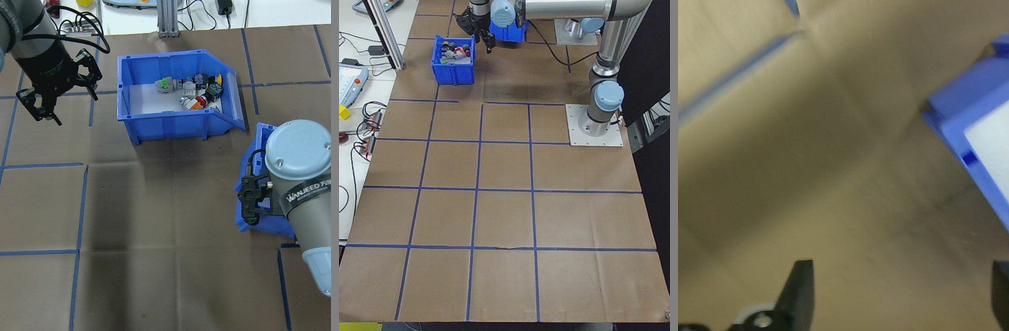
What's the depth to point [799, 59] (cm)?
Roughly 37.1 cm.

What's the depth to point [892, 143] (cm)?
Roughly 40.0 cm.

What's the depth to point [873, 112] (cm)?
Roughly 38.8 cm.

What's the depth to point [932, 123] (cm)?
Roughly 36.9 cm.

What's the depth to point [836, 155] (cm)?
Roughly 40.5 cm.

